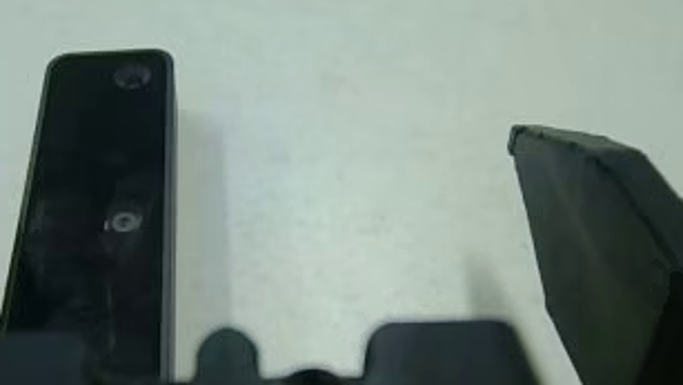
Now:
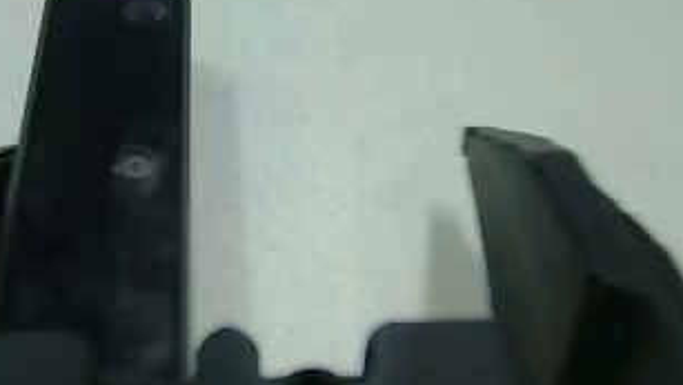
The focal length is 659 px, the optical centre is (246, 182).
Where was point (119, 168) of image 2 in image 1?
[108, 224]
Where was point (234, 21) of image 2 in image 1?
[223, 67]
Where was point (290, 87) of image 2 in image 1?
[275, 127]
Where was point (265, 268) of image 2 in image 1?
[252, 301]
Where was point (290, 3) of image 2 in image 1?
[276, 44]
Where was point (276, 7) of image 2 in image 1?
[263, 50]
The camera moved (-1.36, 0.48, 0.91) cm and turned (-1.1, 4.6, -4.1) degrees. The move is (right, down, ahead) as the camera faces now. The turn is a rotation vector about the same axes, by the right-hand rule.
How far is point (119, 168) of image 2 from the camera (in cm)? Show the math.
Same point in image 1: (108, 224)
Lens distortion: small
Corrected for the turn = (108, 224) rotated by (1.1, -4.6, 4.1) degrees = (50, 200)
Shift in x = 50 - 119 = -69 px
Pixels from centre = 50 - 246 = -196 px
Depth = (focal length × move right - pixels from centre × move ahead) / shift = (659 × (-1.36) - (-196) × 0.91) / (-69) = (-896.24 - (-178.36)) / (-69) = -717.88 / (-69) = 10.4 cm
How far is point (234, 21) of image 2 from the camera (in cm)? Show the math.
Same point in image 1: (223, 67)
Lens distortion: small
Corrected for the turn = (223, 67) rotated by (1.1, -4.6, 4.1) degrees = (178, 50)
Shift in x = 178 - 234 = -56 px
Pixels from centre = 178 - 246 = -68 px
Depth = (focal length × move right - pixels from centre × move ahead) / shift = (659 × (-1.36) - (-68) × 0.91) / (-56) = (-896.24 - (-61.88)) / (-56) = -834.36 / (-56) = 14.9 cm
